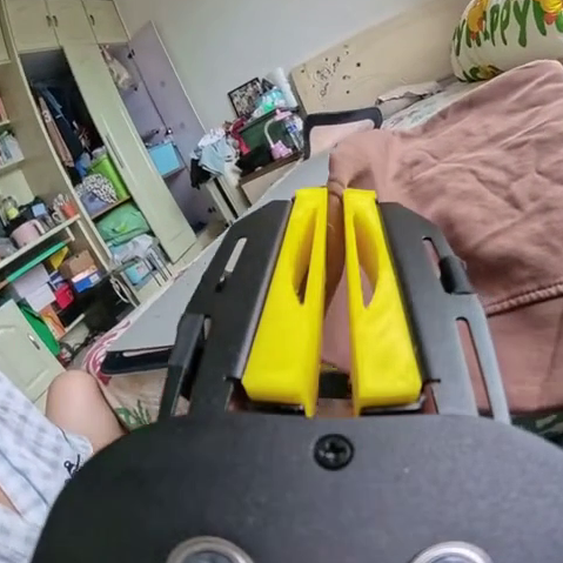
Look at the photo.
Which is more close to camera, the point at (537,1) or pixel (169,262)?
Between pixel (169,262) and the point at (537,1), the nearer to the camera turns out to be the point at (537,1).
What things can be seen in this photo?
A gripper, a bed with a brown cloth on it, a wardrobe, cluttered shelves, a cluttered bedside table and part of a person are in view.
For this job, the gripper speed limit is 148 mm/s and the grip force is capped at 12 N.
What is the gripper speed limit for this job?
148 mm/s
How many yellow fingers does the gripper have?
The gripper has two yellow fingers.
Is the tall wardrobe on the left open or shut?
Open
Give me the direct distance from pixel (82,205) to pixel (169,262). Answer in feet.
As the crow flies, pixel (82,205) to pixel (169,262) is 3 feet.
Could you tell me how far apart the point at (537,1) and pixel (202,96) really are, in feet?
Measured point to point, the point at (537,1) and pixel (202,96) are 9 feet apart.
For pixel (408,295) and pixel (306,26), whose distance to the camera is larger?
Of pixel (408,295) and pixel (306,26), the camera is farther from pixel (306,26).
